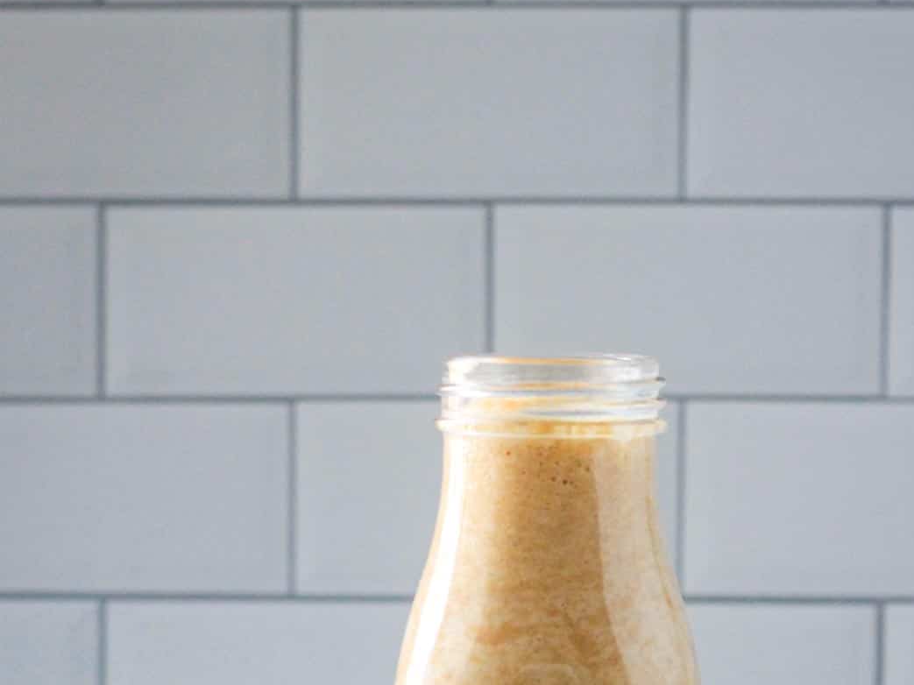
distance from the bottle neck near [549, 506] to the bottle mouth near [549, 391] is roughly 2.6 centimeters
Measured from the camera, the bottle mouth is 59.9 centimeters away.
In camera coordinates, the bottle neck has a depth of 59.9 centimeters.
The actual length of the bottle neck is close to 4.8 centimeters.
